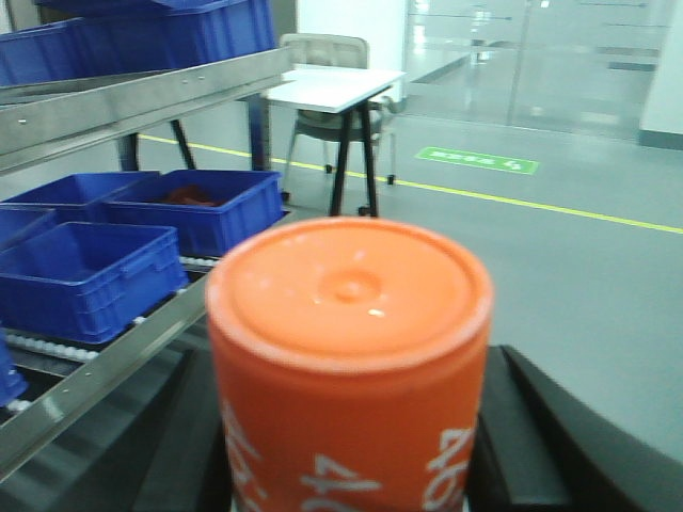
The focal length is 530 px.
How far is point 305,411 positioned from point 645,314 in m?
2.16

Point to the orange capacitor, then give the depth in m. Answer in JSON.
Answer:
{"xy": [349, 353], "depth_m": 0.074}

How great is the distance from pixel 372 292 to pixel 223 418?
0.106ft

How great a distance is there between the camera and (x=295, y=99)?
179.9cm

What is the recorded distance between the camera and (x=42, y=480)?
1.32 metres

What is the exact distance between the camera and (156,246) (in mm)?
1330

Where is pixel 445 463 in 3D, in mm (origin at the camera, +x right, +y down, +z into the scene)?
(16, 35, 84)

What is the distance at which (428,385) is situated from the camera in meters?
0.07

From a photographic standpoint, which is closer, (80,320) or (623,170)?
(80,320)

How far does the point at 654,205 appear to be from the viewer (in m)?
2.81

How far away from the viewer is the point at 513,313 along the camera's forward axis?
6.353 feet

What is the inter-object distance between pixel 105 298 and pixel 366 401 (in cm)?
125.7

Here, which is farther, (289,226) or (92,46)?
(92,46)

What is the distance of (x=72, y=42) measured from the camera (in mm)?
1470

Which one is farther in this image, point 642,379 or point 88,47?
point 642,379

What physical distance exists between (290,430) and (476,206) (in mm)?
2826

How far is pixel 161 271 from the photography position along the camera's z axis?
1355 mm

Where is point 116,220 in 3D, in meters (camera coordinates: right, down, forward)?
(-0.705, -0.056, 1.659)
